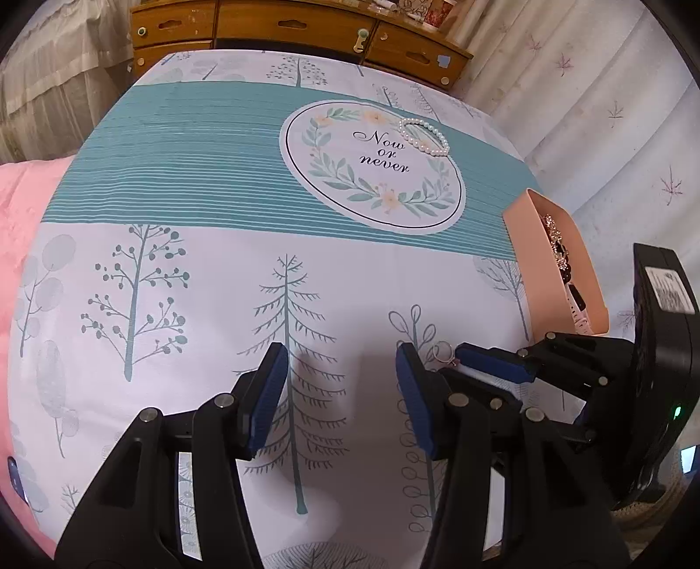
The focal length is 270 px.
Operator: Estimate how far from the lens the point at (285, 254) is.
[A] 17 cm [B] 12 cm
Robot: A
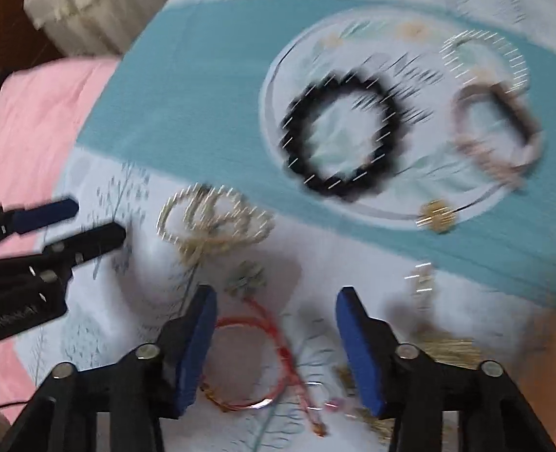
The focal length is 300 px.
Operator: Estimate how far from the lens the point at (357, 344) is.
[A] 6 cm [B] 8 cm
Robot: B
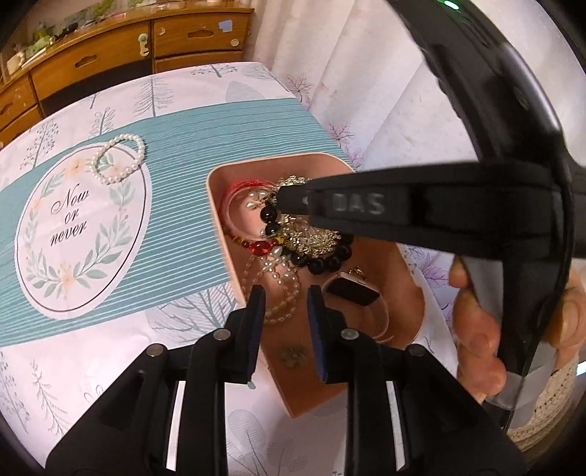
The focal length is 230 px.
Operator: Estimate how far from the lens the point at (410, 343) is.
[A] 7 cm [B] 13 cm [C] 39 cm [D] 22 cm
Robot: B
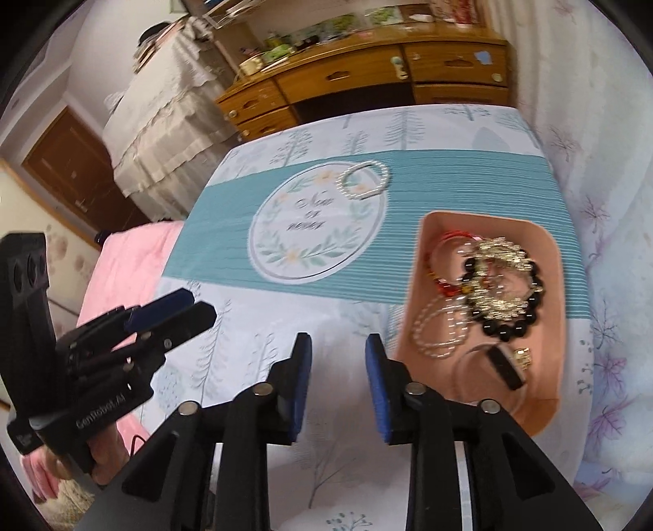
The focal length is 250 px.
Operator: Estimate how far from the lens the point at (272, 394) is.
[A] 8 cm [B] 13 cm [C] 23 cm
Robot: A
